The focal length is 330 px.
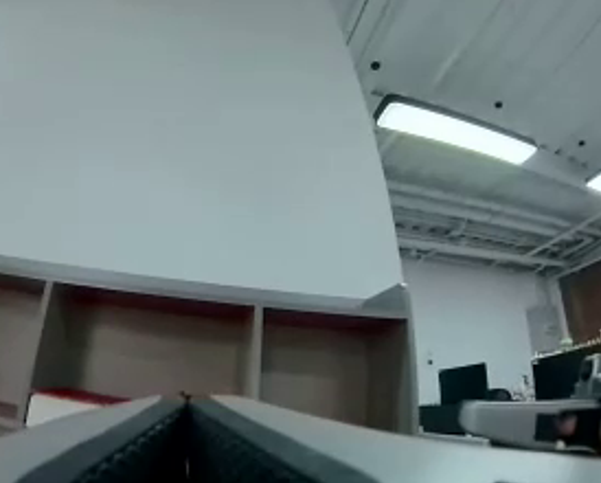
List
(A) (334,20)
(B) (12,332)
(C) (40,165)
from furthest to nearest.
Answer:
(A) (334,20)
(C) (40,165)
(B) (12,332)

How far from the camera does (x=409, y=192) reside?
2.982m

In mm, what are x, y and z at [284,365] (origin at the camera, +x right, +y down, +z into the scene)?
(-22, 221, 587)

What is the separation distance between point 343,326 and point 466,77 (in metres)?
2.113

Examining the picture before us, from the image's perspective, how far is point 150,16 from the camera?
35.09 inches

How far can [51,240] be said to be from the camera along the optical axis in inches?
21.06

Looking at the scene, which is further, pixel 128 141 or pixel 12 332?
pixel 128 141

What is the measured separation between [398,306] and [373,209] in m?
0.288

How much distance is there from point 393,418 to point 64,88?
41.94 inches

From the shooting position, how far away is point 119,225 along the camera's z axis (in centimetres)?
59.9

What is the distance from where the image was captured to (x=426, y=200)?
3151mm

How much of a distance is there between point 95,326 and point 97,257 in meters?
0.140

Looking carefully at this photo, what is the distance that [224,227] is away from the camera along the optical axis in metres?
0.675

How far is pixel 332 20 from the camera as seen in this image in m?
1.147

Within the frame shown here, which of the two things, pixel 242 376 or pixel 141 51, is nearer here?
pixel 242 376

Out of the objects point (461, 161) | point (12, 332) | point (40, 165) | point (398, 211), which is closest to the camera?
point (12, 332)

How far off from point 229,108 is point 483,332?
404.7 centimetres

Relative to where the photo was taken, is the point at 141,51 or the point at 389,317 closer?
the point at 389,317

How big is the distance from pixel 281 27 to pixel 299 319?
981mm

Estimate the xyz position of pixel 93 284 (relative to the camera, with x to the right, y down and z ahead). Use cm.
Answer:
(-29.7, 6.8, 41.6)

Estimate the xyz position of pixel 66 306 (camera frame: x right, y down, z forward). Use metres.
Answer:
(-0.371, 0.114, 0.442)

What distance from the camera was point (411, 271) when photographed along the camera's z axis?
3.783 metres

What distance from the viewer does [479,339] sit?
3778mm
